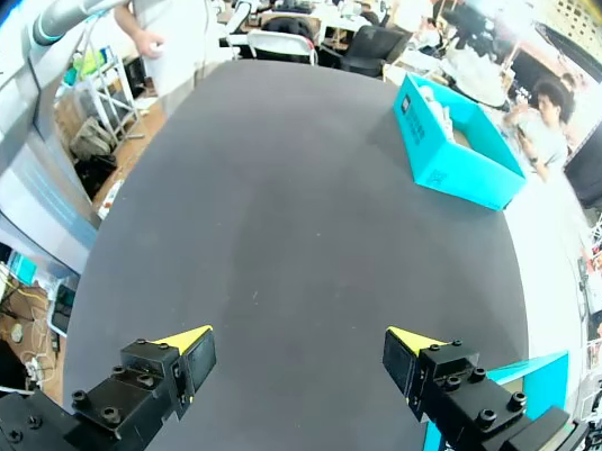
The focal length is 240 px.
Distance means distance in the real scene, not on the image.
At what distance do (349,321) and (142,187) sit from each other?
47.0 centimetres

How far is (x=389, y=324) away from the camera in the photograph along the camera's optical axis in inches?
12.81

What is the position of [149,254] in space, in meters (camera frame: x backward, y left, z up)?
(-0.341, 0.258, -0.045)

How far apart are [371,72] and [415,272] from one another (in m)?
1.762

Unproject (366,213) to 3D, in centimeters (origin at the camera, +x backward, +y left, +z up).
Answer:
(-42.9, -12.1, 2.4)

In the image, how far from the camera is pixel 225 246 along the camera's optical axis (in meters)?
0.365

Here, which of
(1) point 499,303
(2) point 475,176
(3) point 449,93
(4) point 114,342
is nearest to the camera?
(4) point 114,342

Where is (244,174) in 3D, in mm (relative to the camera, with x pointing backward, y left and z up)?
(-446, 109, 100)

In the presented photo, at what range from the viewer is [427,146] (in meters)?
0.444

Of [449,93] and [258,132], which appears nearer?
[258,132]

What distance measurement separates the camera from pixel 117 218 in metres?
0.367

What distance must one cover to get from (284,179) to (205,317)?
28.5cm

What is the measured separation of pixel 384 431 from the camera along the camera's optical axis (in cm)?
23.4

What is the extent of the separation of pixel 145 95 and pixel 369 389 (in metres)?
3.120

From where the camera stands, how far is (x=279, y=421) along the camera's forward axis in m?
0.238

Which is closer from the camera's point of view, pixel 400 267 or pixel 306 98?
pixel 400 267

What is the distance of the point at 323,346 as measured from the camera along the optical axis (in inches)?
11.85

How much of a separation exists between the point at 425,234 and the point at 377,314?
0.197 meters

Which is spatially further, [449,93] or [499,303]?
[449,93]

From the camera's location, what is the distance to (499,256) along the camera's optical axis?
42.0 centimetres

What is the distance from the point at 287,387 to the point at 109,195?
3.541ft

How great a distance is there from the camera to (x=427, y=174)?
458 mm

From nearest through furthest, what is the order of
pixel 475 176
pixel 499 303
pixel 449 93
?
pixel 499 303 < pixel 475 176 < pixel 449 93
